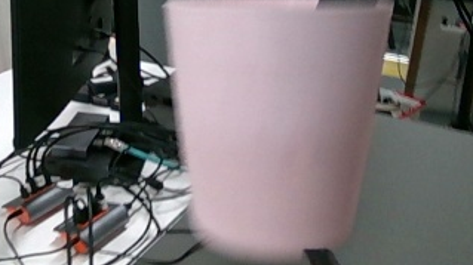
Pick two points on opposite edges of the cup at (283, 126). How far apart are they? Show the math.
True size ≈ 7.8 cm
Opposite edges: (176, 129), (372, 125)
Apparent size = √((372 - 176)² + (129 - 125)²) = 196 px
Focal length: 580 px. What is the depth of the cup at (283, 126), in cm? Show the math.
Distance from the camera = focal length × true size / apparent size = 580 × 7.8 / 196 = 23.1 cm
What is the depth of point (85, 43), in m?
0.97
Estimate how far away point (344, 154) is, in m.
0.22
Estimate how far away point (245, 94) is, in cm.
21.2
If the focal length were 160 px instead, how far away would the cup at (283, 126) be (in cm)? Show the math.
Distance from the camera = focal length × true size / apparent size = 160 × 7.8 / 196 = 6.4 cm
